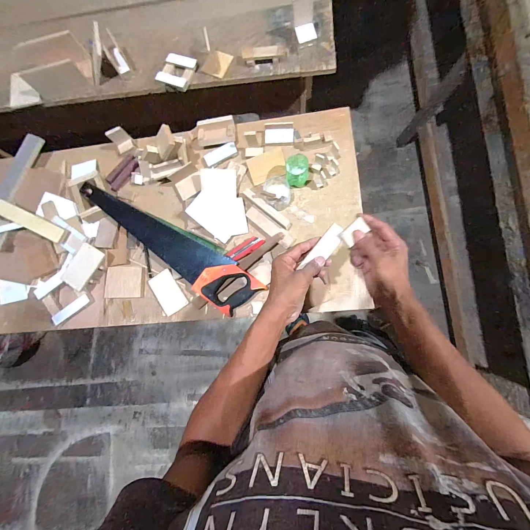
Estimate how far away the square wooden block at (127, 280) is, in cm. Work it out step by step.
Edges: (105, 280), (145, 280)
Actual size ≈ 10.4 cm
Size in pixels = 145 - 105 = 40 px
Focal length ≈ 270 px
Depth = focal length · actual size / size in pixels = 270 · 10.4 / 40 = 70.2 cm
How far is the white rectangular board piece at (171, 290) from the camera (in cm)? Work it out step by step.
Edges: (156, 274), (178, 311)
Actual size ≈ 11.0 cm
Size in pixels = √((178 - 156)² + (311 - 274)²) = 43 px
Depth = focal length · actual size / size in pixels = 270 · 11.0 / 43 = 69.1 cm
